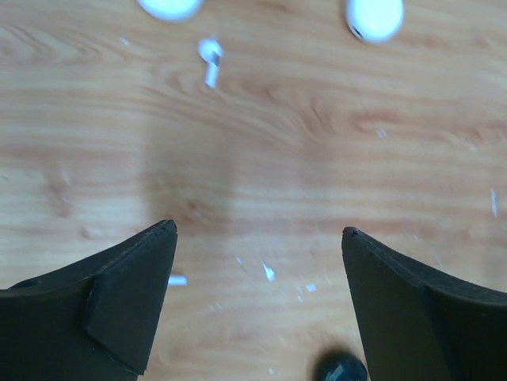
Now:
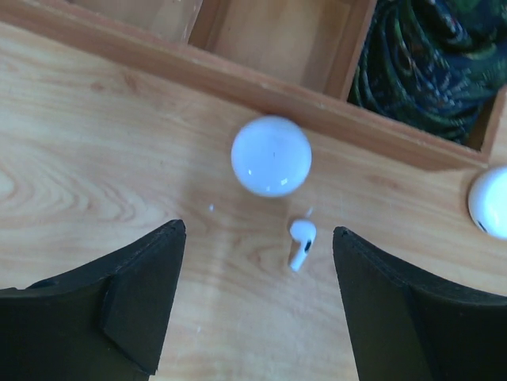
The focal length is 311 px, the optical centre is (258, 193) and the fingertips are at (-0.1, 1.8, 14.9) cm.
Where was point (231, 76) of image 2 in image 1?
out of view
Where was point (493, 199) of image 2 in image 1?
[365, 9]
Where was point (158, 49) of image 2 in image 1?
out of view
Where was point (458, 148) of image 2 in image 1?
out of view
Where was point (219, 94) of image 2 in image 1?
out of view
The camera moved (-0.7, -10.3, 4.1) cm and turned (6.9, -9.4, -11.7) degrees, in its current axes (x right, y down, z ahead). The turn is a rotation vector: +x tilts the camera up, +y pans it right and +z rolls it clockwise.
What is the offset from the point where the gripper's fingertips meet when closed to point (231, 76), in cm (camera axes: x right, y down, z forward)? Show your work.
Same point in image 1: out of view, so can't triangulate
Estimated depth ≈ 15.5 cm
Right of the camera = (x − centre x) × depth ÷ focal length = (231 − 258) × 15.5 ÷ 311 = -1.3 cm
Down from the camera = (y − centre y) × depth ÷ focal length = (76 − 193) × 15.5 ÷ 311 = -5.8 cm
From the fingertips = (right, down, depth) − fingertips = (-1.3, -5.8, 15.5) − (-0.1, 1.8, 14.9) = (-1.2, -7.6, 0.6) cm
Is that point where the fingertips would close? no
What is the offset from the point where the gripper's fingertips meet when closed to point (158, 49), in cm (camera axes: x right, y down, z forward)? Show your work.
Same point in image 1: out of view, so can't triangulate
Estimated depth ≈ 15.0 cm
Right of the camera = (x − centre x) × depth ÷ focal length = (158 − 258) × 15.0 ÷ 311 = -4.8 cm
Down from the camera = (y − centre y) × depth ÷ focal length = (49 − 193) × 15.0 ÷ 311 = -6.9 cm
From the fingertips = (right, down, depth) − fingertips = (-4.8, -6.9, 15.0) − (-0.1, 1.8, 14.9) = (-4.7, -8.7, 0.1) cm
Is that point where the fingertips would close? no
